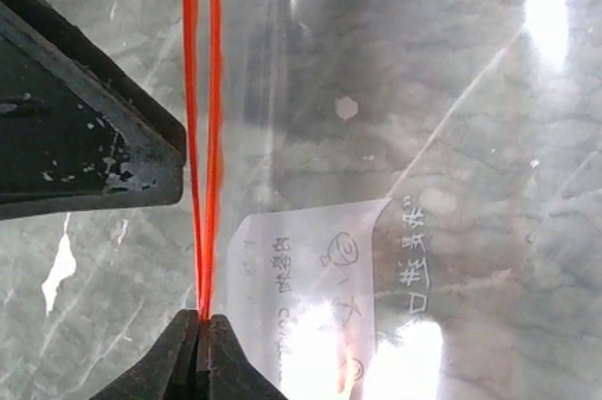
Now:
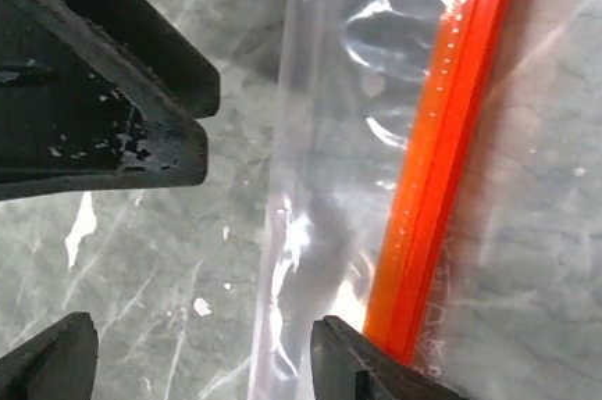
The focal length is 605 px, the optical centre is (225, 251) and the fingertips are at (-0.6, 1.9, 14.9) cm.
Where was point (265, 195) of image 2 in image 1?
[254, 216]
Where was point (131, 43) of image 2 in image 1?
[112, 82]
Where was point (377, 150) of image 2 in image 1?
[355, 165]
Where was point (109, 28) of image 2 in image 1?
[93, 69]
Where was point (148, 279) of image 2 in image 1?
[134, 313]
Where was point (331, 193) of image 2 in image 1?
[316, 207]
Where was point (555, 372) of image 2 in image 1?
[535, 337]
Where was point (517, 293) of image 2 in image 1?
[494, 273]
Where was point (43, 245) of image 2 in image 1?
[17, 294]
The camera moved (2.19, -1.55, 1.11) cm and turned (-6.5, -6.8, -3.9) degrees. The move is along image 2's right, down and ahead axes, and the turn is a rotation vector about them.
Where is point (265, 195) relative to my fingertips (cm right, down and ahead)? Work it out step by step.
Same point in image 1: (254, 216)
Lens distortion: small
With the camera's turn undone = (254, 216) rotated by (6.5, 6.8, 3.9) degrees = (332, 150)
Shift in x = 332 - 265 = 67 px
Pixels from centre = 332 - 225 = 107 px
Depth = (focal length * move right - pixels from centre * move ahead) / shift = (605 * 2.19 - 107 * 1.11) / 67 = (1324.95 - 118.77) / 67 = 1206.18 / 67 = 18.0 cm
Right of the camera = (x - centre x) * depth / focal length = (265 - 225) * 18.0 / 605 = 1.2 cm
Down from the camera = (y - centre y) * depth / focal length = (195 - 251) * 18.0 / 605 = -1.7 cm
From the fingertips = (right, down, depth) - fingertips = (1.2, -1.7, 18.0) - (-0.6, 1.9, 14.9) = (1.8, -3.6, 3.1) cm
Is that point where the fingertips would close? no
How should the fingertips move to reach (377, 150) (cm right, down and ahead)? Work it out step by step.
Same point in image 1: (355, 165)
Lens distortion: small
With the camera's turn undone = (355, 165) rotated by (6.5, 6.8, 3.9) degrees = (445, 101)
Shift in x = 445 - 377 = 68 px
Pixels from centre = 445 - 225 = 220 px
Depth = (focal length * move right - pixels from centre * move ahead) / shift = (605 * 2.19 - 220 * 1.11) / 68 = (1324.95 - 244.2) / 68 = 1080.75 / 68 = 15.9 cm
Right of the camera = (x - centre x) * depth / focal length = (377 - 225) * 15.9 / 605 = 4.0 cm
Down from the camera = (y - centre y) * depth / focal length = (150 - 251) * 15.9 / 605 = -2.7 cm
From the fingertips = (right, down, depth) - fingertips = (4.0, -2.7, 15.9) - (-0.6, 1.9, 14.9) = (4.6, -4.6, 1.0) cm
Is that point where the fingertips would close? no
